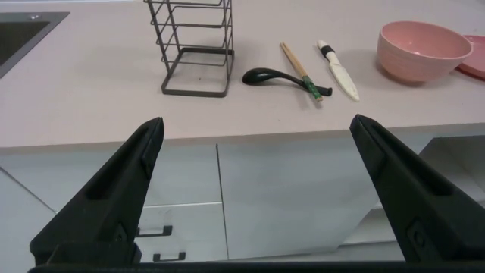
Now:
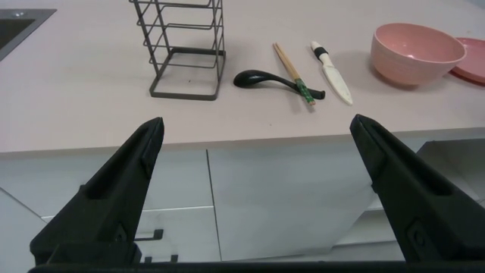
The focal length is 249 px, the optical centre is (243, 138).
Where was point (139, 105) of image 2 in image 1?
[149, 103]
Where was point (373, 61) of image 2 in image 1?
[380, 59]
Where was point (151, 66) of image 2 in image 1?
[162, 64]
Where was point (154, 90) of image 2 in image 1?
[166, 87]
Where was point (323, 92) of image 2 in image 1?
[330, 89]
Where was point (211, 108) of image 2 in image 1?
[221, 104]
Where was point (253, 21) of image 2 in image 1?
[260, 21]
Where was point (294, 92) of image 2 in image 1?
[301, 89]
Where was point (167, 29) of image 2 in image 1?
[178, 28]
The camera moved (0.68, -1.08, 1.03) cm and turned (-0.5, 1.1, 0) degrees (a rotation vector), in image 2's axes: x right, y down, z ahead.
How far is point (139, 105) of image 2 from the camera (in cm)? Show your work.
Same point in image 1: (149, 103)
Lens distortion: small
Without the rotation = (149, 103) rotated by (0.5, -1.1, 0) degrees = (143, 101)
Shift in x = 143 - 139 = 4 px, too small to triangulate
Depth by eye ~ 40.7 cm
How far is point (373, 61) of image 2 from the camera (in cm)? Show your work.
Same point in image 1: (380, 59)
Lens distortion: small
Without the rotation = (380, 59) rotated by (0.5, -1.1, 0) degrees = (374, 57)
Shift in y = 57 - 61 = -4 px, too small to triangulate
Depth by eye ~ 46.1 cm
